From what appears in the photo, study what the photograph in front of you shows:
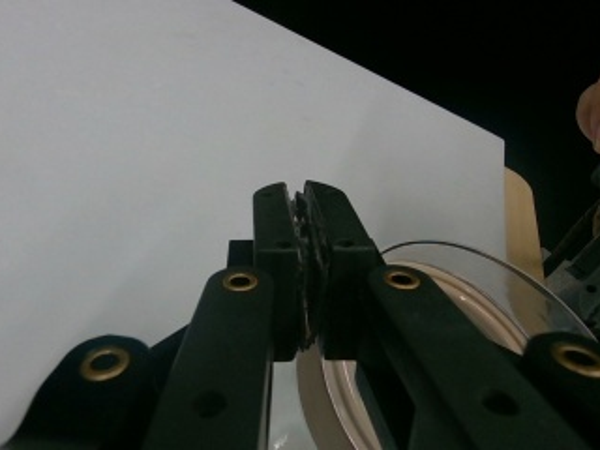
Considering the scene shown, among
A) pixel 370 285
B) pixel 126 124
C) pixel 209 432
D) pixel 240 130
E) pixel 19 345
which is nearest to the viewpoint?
pixel 209 432

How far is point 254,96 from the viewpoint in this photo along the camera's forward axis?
0.35 meters

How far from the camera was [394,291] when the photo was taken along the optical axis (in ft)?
0.24

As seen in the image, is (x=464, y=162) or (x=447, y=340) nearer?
(x=447, y=340)

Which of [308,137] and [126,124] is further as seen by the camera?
[308,137]

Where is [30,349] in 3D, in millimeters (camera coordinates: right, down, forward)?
(-113, 52, 160)

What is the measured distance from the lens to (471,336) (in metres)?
0.06

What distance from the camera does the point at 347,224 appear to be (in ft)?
0.31

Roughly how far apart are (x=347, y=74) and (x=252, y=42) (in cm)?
11.0

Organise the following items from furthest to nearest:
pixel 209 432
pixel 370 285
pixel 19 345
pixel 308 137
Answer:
1. pixel 308 137
2. pixel 19 345
3. pixel 370 285
4. pixel 209 432

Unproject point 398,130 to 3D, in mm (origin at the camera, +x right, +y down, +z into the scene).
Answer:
(96, -93, 409)

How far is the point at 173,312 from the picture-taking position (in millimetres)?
197

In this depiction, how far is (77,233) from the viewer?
0.20 metres

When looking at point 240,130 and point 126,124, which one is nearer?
point 126,124

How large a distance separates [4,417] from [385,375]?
15.0cm

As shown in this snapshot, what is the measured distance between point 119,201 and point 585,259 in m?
0.22

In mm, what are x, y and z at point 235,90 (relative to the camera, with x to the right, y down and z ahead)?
(-56, -116, 348)

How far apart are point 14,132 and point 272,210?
211 millimetres

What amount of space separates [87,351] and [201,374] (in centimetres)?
2.0

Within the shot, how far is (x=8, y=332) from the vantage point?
0.16 metres

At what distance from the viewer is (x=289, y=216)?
0.10 m

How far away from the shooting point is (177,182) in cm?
25.2

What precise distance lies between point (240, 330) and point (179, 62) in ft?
1.10
